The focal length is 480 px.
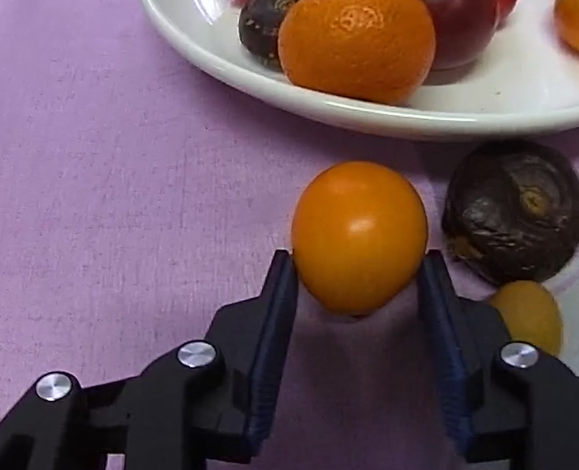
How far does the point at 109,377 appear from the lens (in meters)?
0.13

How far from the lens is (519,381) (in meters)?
0.07

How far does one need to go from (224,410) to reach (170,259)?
72 millimetres

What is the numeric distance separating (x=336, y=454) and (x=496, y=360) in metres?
0.06

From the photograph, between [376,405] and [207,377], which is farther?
[376,405]

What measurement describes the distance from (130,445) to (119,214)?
9.8 centimetres

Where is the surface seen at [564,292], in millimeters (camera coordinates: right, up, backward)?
(80, -20, -124)

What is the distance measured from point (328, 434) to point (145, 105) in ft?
0.42

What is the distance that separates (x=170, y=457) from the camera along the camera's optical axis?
0.208 ft

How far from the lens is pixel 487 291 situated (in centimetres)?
12.7

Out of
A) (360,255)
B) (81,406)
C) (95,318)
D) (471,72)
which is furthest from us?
(471,72)

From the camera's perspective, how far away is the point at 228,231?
0.14 meters

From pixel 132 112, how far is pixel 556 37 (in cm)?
17.6

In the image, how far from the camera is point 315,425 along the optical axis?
0.12 metres

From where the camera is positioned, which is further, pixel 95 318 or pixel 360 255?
pixel 95 318

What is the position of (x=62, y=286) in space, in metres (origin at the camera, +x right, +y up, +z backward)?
(-0.072, -0.019, -0.139)

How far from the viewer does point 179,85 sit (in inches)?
6.82

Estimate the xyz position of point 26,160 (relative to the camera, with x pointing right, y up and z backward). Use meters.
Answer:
(-0.102, 0.024, -0.163)

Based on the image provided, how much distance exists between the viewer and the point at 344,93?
120 millimetres

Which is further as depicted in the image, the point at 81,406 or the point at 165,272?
the point at 165,272

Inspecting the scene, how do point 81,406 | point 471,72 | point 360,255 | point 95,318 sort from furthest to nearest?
1. point 471,72
2. point 95,318
3. point 360,255
4. point 81,406

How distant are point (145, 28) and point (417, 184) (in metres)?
0.14

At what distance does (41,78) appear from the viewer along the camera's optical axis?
0.18 meters
